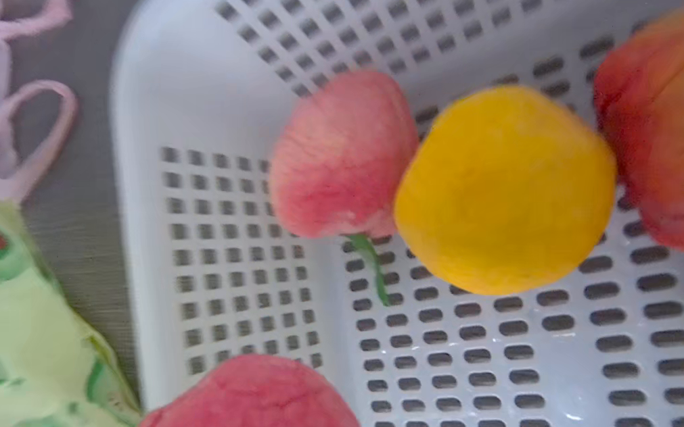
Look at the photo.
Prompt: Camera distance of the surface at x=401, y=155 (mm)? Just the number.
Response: 185

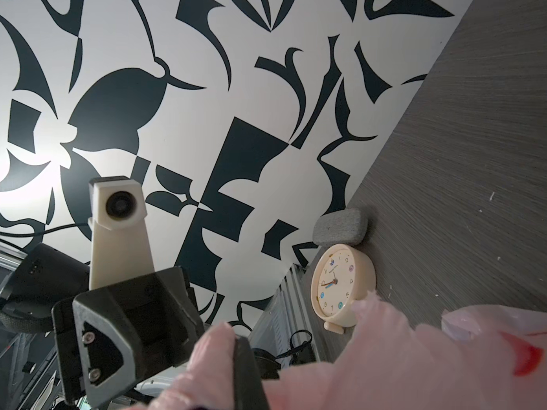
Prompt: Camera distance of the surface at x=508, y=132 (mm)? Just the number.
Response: 336

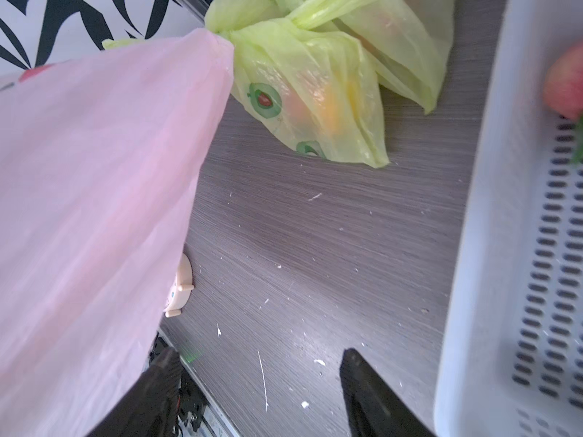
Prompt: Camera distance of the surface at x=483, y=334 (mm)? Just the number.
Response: 204

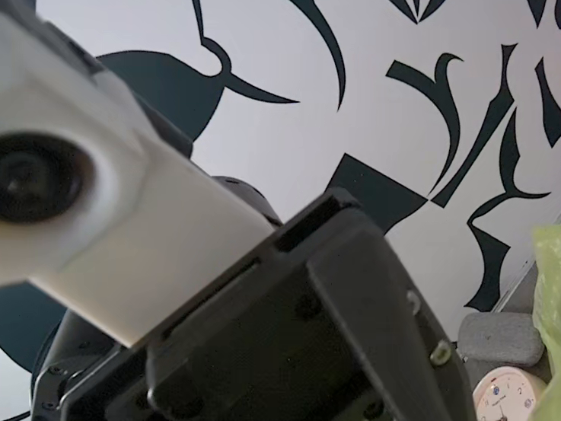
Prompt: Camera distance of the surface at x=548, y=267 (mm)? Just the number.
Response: 534

